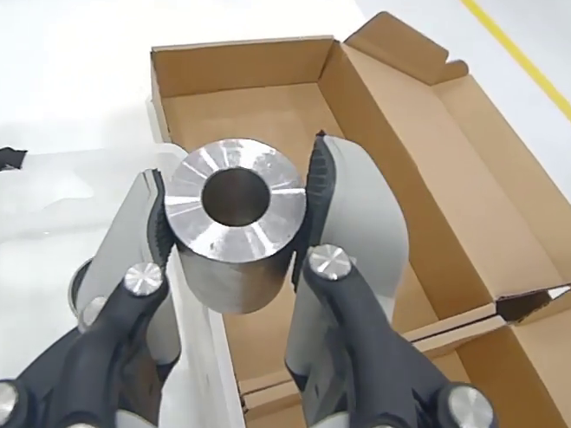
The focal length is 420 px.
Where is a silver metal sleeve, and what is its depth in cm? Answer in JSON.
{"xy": [236, 203], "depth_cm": 12.6}
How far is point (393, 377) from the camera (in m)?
0.068
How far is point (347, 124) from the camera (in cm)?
46.2
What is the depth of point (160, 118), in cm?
40.3
